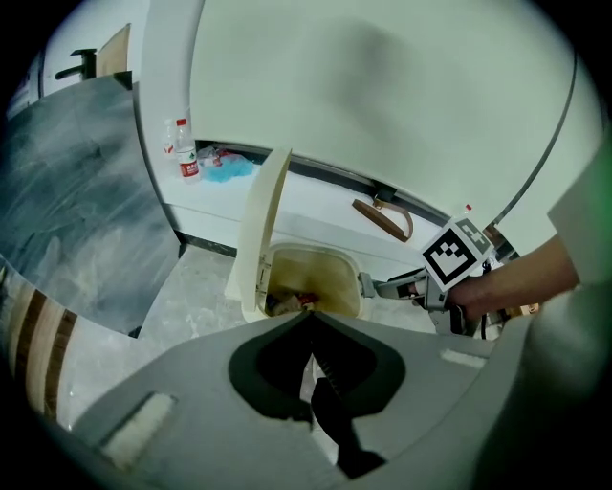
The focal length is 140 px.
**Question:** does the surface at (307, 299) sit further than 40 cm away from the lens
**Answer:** yes

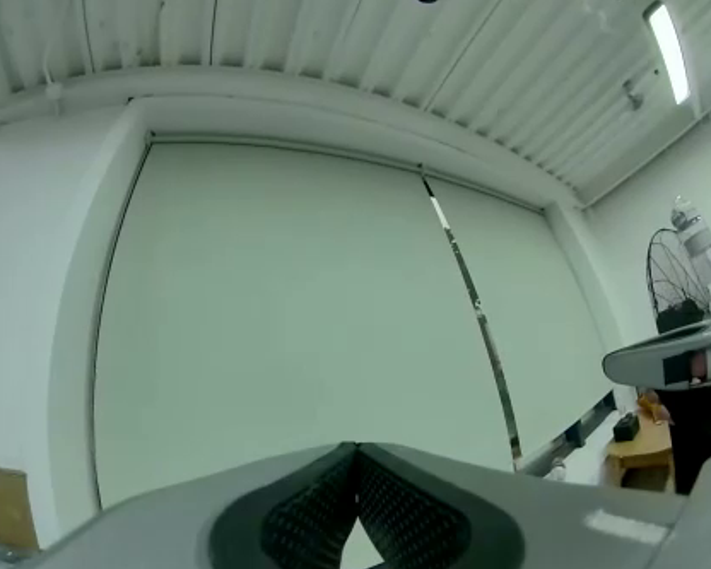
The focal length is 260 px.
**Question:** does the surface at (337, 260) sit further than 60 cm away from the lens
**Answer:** yes

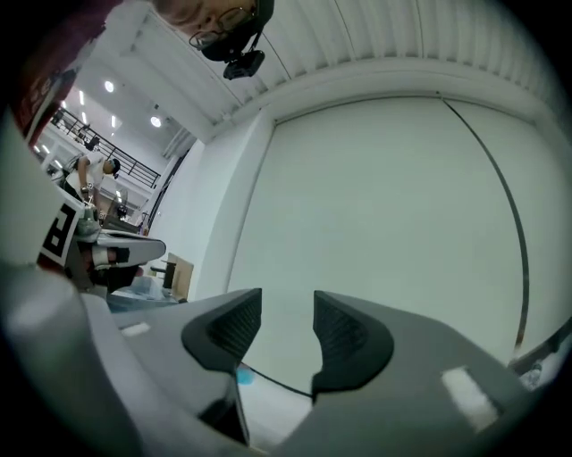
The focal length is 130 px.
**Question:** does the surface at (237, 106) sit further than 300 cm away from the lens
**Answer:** no

